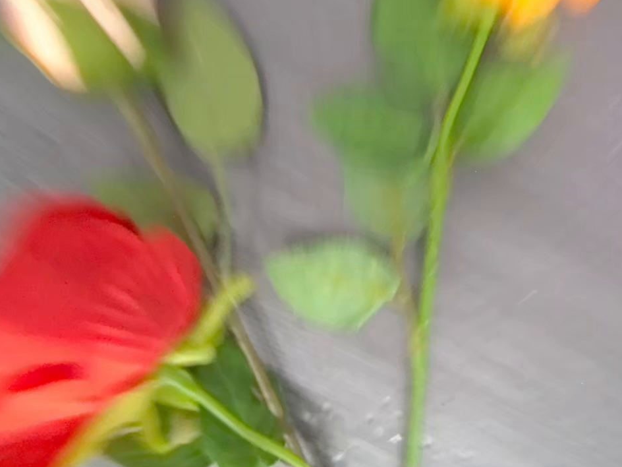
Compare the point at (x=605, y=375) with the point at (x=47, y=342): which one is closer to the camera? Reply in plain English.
The point at (x=47, y=342) sits closer.

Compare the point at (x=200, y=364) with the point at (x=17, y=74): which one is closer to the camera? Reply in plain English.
The point at (x=200, y=364) sits closer.

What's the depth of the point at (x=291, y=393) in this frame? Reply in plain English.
The camera is 183 mm from the point at (x=291, y=393).

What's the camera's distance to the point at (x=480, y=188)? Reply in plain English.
182 mm from the camera.

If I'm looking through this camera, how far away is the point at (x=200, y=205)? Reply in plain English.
Estimated at 188 mm.

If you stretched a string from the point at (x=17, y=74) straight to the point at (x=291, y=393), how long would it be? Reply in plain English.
That's roughly 155 mm.

